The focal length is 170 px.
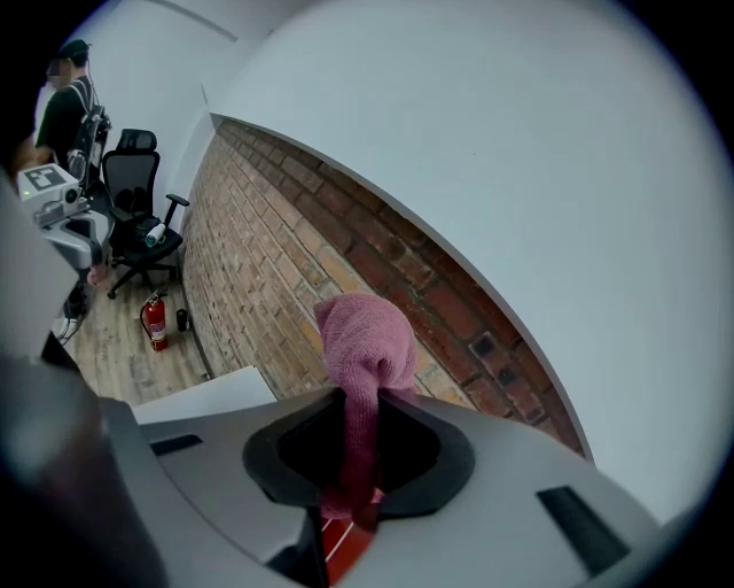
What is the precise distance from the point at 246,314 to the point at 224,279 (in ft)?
0.80

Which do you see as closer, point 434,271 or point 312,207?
point 434,271

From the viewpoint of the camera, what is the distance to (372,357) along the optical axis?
9.4 cm

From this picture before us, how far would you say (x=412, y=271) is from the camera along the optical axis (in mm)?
317

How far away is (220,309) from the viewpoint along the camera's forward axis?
2.233ft

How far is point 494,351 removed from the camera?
259 millimetres

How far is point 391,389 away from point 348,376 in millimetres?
27

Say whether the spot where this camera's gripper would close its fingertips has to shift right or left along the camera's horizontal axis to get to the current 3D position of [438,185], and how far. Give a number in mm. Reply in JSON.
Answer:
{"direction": "right", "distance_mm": 88}

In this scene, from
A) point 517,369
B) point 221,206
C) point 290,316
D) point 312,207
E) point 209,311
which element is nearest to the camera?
point 517,369

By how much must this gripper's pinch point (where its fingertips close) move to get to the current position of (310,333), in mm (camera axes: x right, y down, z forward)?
(-137, 43, 331)

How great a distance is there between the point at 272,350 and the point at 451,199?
602 mm

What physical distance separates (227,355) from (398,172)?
97.6 cm

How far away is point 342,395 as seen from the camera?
0.298ft

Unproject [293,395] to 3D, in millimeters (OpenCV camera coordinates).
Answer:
(-233, 319, 494)

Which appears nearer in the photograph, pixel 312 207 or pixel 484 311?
pixel 484 311

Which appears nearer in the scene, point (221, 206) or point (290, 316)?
point (290, 316)

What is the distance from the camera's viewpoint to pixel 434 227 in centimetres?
17.1

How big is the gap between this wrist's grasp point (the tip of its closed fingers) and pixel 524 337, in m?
0.21

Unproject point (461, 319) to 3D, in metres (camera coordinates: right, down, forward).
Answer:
(0.171, 0.040, 0.283)

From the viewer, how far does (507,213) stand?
136 mm

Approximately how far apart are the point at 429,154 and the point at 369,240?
0.672 ft

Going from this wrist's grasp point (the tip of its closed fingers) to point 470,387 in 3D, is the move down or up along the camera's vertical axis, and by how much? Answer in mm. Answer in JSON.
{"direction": "down", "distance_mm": 120}

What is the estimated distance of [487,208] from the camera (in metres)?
0.14

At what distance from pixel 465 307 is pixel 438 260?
96 mm

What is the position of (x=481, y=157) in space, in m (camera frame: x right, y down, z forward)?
(0.126, -0.152, 0.137)

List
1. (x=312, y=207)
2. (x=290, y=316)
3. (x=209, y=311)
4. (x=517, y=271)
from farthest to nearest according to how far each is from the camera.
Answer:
(x=209, y=311)
(x=290, y=316)
(x=312, y=207)
(x=517, y=271)

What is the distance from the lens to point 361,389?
0.09 meters
